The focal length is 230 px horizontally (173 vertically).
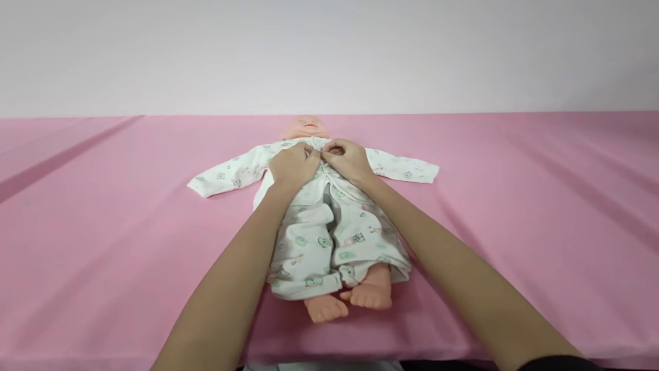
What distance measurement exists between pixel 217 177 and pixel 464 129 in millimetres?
704

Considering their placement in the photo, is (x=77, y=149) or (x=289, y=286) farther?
(x=77, y=149)

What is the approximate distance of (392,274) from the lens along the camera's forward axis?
31.3 centimetres

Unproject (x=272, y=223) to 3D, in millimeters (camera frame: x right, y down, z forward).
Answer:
(-72, 62, 294)

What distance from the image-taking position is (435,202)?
453 mm

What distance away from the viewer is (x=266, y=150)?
1.480ft

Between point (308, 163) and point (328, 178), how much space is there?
0.150 ft

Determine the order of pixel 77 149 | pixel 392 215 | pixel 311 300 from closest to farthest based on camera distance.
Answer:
pixel 311 300 → pixel 392 215 → pixel 77 149

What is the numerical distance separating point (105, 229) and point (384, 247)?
1.276 feet

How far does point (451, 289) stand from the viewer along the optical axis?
0.902 ft

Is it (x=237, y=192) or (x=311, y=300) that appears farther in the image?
(x=237, y=192)

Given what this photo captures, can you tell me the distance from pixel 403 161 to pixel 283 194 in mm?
307

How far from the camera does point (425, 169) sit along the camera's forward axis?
20.20 inches

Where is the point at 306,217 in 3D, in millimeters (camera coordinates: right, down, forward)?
(-31, 54, 309)

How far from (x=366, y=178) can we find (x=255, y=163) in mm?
222

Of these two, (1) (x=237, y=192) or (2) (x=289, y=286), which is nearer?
(2) (x=289, y=286)

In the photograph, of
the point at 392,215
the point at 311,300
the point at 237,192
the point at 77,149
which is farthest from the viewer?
the point at 77,149

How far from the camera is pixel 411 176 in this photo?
506 mm

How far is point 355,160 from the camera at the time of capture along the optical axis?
36.7cm

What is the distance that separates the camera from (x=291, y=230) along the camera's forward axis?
0.972 feet

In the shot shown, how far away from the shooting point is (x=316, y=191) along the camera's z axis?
358mm

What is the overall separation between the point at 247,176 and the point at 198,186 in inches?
3.63

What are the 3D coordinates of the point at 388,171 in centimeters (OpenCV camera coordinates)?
(11.9, -4.0, 49.9)
